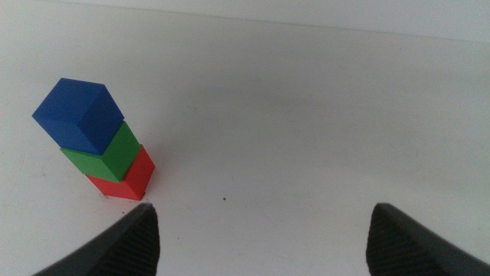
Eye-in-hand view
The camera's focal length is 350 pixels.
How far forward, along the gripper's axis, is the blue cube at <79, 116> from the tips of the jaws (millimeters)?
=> 195 mm
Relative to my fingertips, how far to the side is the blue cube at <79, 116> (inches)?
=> Left 6.1 in
